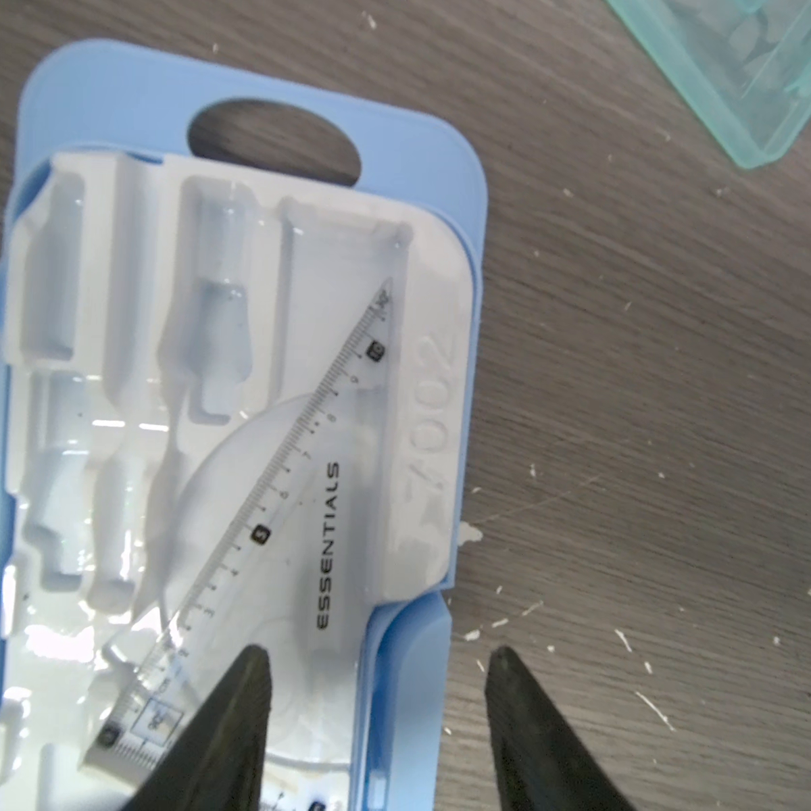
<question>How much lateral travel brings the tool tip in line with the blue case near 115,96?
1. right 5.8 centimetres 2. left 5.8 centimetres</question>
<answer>2</answer>
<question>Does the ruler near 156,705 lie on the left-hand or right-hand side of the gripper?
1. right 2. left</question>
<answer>2</answer>
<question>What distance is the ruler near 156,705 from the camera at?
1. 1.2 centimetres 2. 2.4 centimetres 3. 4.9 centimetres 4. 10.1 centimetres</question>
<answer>4</answer>
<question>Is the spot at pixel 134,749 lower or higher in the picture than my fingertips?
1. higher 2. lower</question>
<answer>2</answer>
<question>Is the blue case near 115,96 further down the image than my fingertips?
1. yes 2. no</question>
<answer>2</answer>
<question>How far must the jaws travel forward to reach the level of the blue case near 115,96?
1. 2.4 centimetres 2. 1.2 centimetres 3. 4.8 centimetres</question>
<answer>3</answer>
